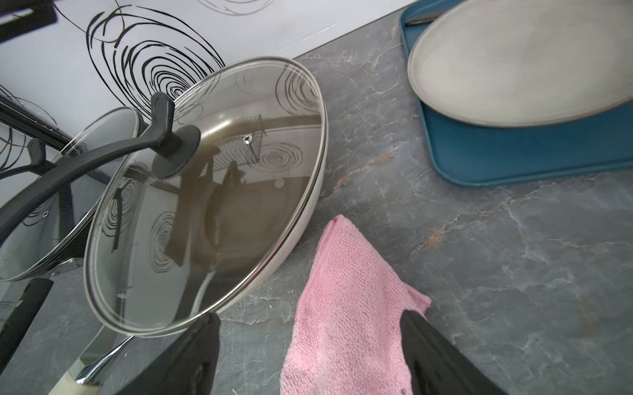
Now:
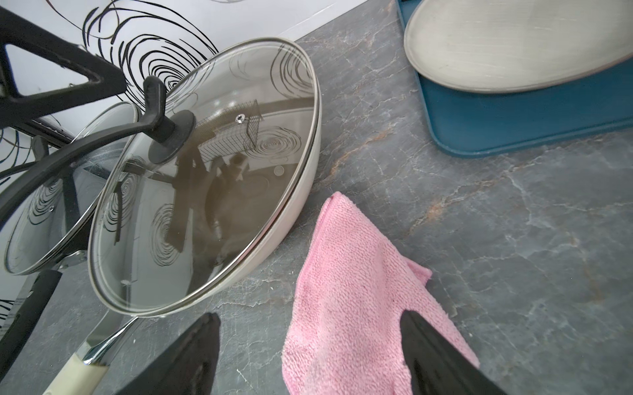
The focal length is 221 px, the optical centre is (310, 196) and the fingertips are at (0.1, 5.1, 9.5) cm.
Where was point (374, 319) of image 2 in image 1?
[374, 346]
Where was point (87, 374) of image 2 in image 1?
[80, 393]
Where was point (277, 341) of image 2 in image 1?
[274, 362]
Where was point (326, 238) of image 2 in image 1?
[328, 262]
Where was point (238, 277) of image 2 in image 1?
[240, 299]
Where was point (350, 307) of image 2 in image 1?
[351, 334]
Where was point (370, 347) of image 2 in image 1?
[370, 375]
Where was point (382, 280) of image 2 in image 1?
[383, 307]
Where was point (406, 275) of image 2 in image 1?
[407, 302]
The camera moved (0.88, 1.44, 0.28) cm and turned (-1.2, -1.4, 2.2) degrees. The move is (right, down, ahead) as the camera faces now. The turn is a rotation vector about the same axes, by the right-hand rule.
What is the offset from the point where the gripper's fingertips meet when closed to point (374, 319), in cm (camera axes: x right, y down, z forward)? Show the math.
Same point in image 1: (374, 346)
Lens distortion: small, but non-square pixels can throw off triangulation
Depth by eye ~ 16.2 cm
Right of the camera ~ 4.7 cm
Down from the camera ~ 8.4 cm
Offset = (right, down, depth) - fingertips = (4.7, 8.4, 16.2) - (0.1, 5.1, 9.5) = (4.6, 3.3, 6.7) cm
Between the fingers? no
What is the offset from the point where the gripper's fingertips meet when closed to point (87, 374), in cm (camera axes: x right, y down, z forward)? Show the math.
Same point in image 1: (80, 393)
Lens distortion: small
Corrected for the turn = (80, 393) rotated by (1.2, 1.4, -2.2) degrees = (102, 388)
Shift in x = 102 - 87 = 15 px
Pixels from centre = 102 - 310 = -208 px
Depth = (focal length * move right - pixels from centre * move ahead) / shift = (221 * 0.88 - (-208) * 0.28) / 15 = (194.48 - (-58.24)) / 15 = 252.72 / 15 = 16.8 cm
Right of the camera ~ -16.9 cm
Down from the camera ~ 12.7 cm
Offset = (right, down, depth) - fingertips = (-16.9, 12.7, 16.8) - (0.1, 5.1, 9.5) = (-17.0, 7.6, 7.3) cm
Between the fingers? no
